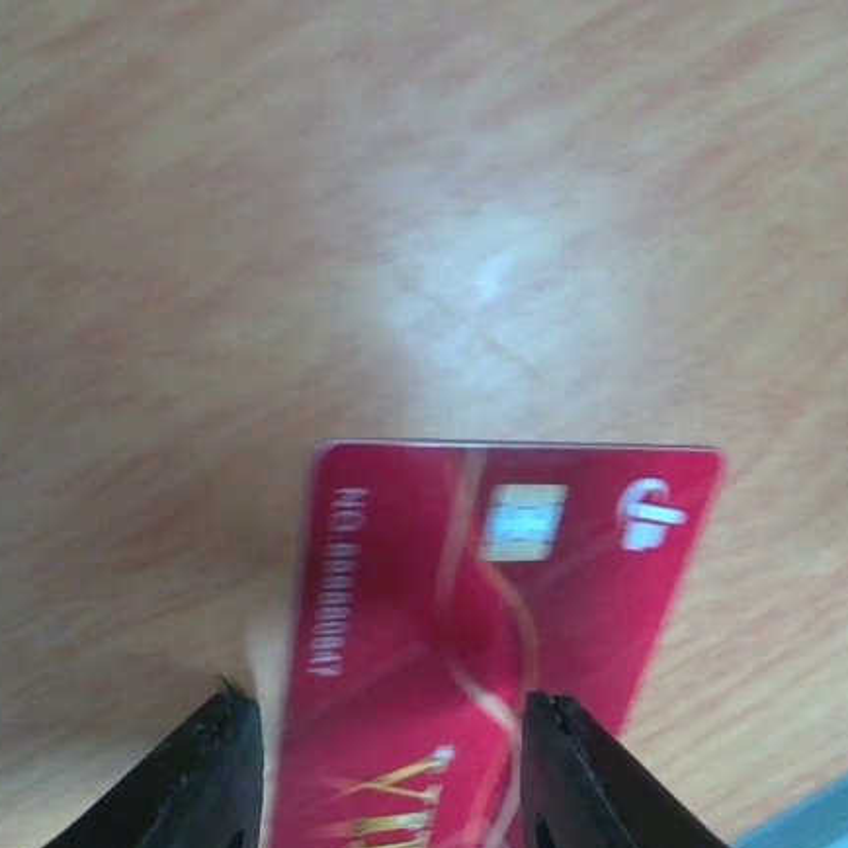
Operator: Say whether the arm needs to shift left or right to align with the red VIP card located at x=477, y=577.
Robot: Right.
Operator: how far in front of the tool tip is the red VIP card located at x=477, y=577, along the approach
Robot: 9mm.
